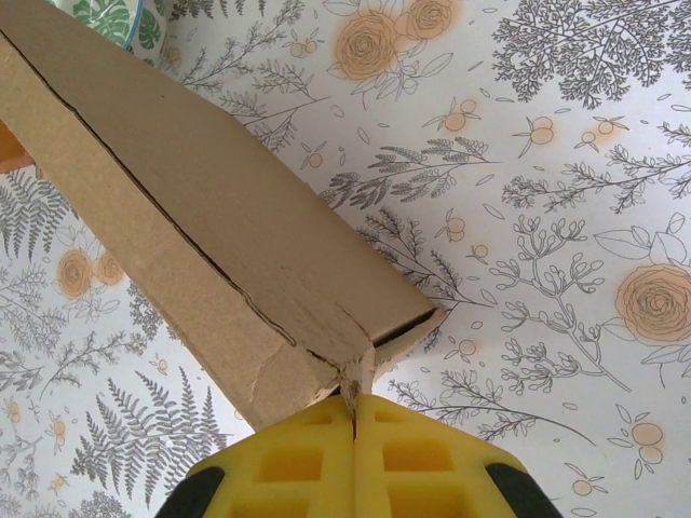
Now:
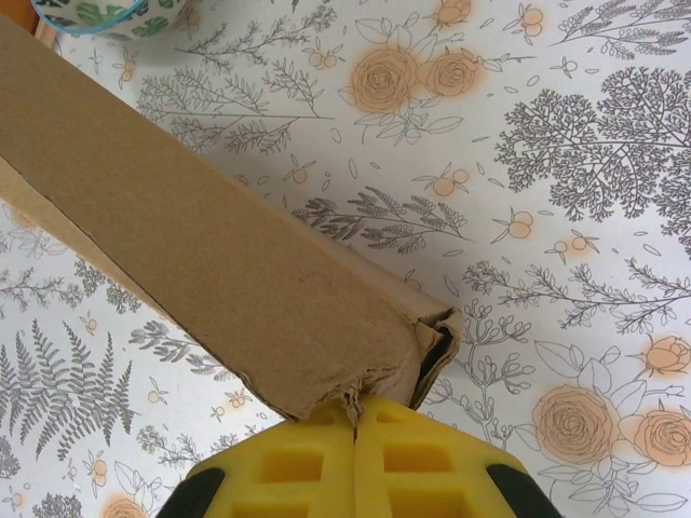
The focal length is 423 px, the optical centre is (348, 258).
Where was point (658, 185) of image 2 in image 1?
[665, 45]
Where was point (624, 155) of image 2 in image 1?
[622, 30]
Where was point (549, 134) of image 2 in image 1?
[540, 37]
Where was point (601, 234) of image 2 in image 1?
[625, 111]
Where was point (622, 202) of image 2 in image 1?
[635, 74]
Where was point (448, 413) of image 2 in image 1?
[530, 334]
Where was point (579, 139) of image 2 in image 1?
[572, 31]
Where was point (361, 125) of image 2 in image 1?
[358, 94]
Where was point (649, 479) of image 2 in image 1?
out of view
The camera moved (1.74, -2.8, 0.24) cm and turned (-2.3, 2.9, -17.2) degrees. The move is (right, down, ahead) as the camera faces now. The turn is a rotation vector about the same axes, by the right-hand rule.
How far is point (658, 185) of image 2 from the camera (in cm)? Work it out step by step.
Match in image 1: (665, 45)
Lens distortion: small
With the camera's turn undone = (665, 45) rotated by (2.3, -2.9, 17.2) degrees = (687, 131)
Shift in y = 131 - 185 = -54 px
Pixels from centre = 131 - 258 = -127 px
Depth = (focal length * move down - pixels from centre * move ahead) / shift = (423 * (-2.8) - (-127) * 0.24) / (-54) = (-1184.4 - (-30.48)) / (-54) = -1153.92 / (-54) = 21.4 cm
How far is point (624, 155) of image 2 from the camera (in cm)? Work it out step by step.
Match in image 1: (622, 30)
Lens distortion: small
With the camera's turn undone = (622, 30) rotated by (2.3, -2.9, 17.2) degrees = (653, 104)
Shift in y = 104 - 155 = -51 px
Pixels from centre = 104 - 258 = -154 px
Depth = (focal length * move down - pixels from centre * move ahead) / shift = (423 * (-2.8) - (-154) * 0.24) / (-51) = (-1184.4 - (-36.96)) / (-51) = -1147.44 / (-51) = 22.5 cm
